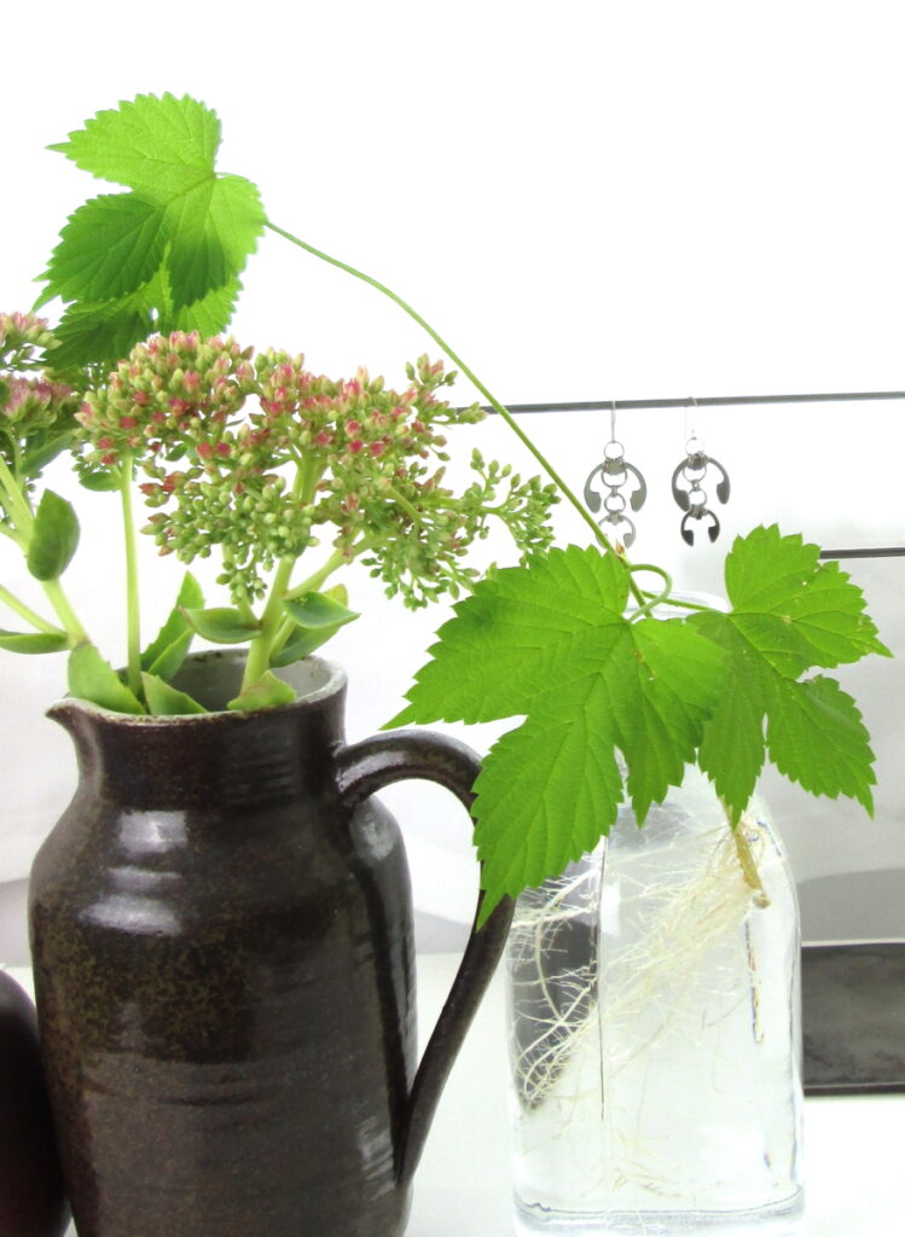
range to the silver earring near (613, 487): 72 cm
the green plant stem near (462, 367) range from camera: 50 cm
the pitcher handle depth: 53 cm
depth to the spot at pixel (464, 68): 72 cm
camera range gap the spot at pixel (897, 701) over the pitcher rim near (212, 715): 26 cm
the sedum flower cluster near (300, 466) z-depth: 48 cm
